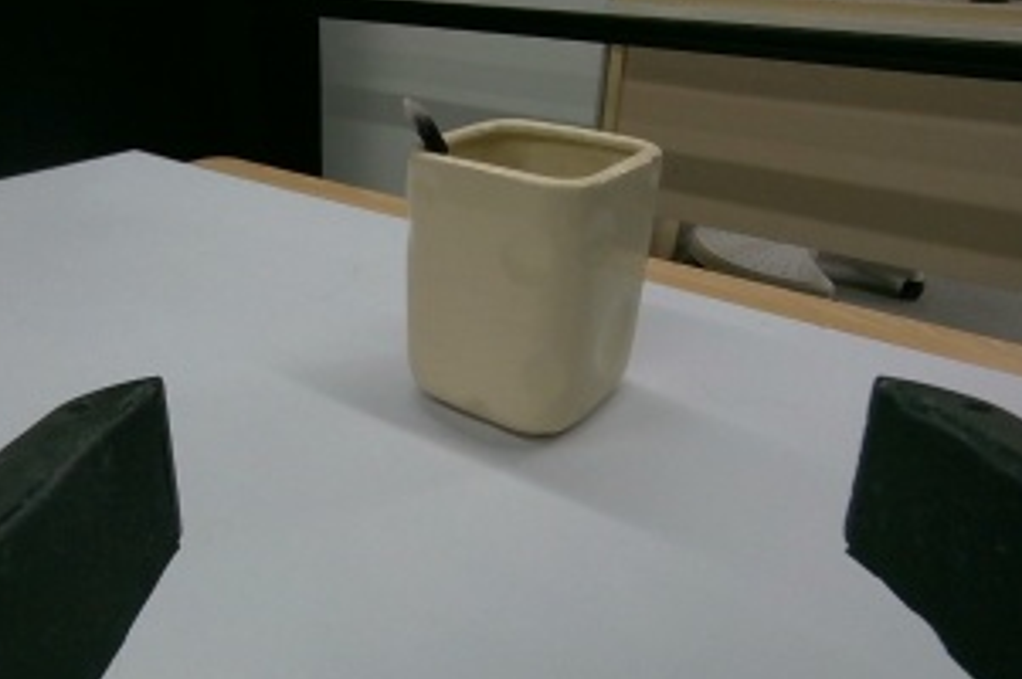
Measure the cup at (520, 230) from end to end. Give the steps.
Physical size ≈ 12.9 cm
Endpoints: (493, 421), (535, 125)
Size in pixels = sqrt((535 - 493)^2 + (421 - 125)^2) = 299 px
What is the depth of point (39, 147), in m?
1.35
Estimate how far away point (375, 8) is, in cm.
131.6
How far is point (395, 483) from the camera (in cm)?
27.3
